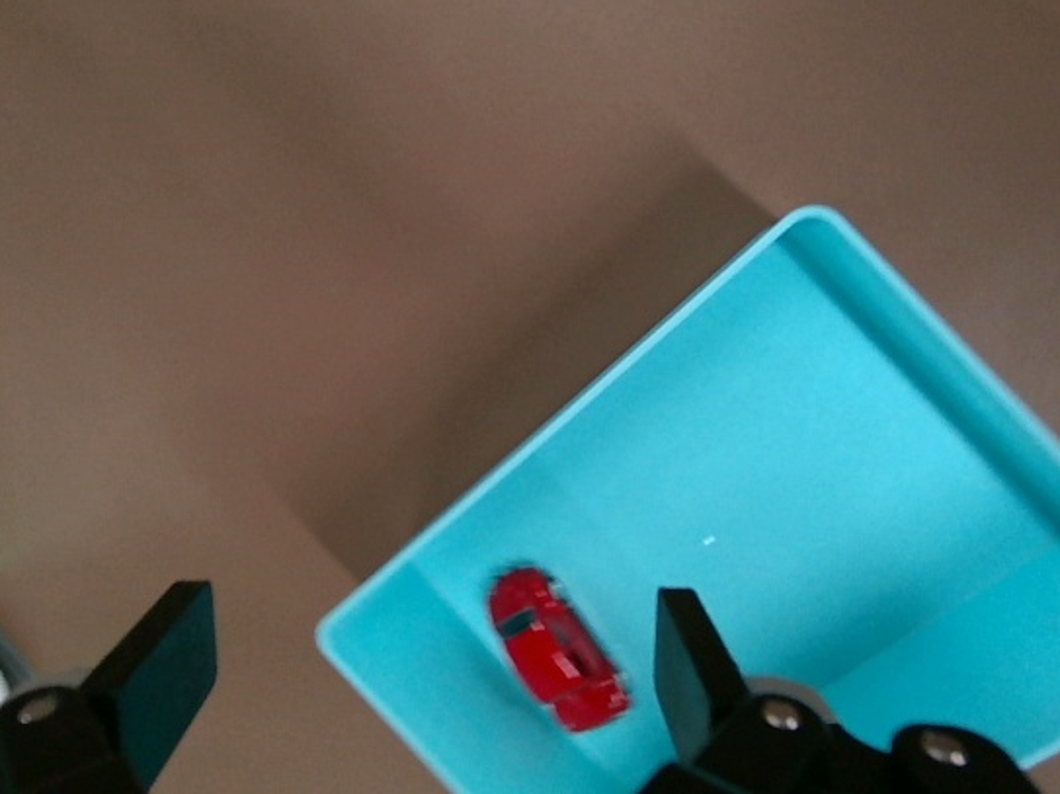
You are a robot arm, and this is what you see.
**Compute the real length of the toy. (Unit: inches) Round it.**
4

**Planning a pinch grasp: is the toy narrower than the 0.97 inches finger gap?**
no

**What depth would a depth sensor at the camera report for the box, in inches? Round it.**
15

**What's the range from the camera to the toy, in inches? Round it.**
15

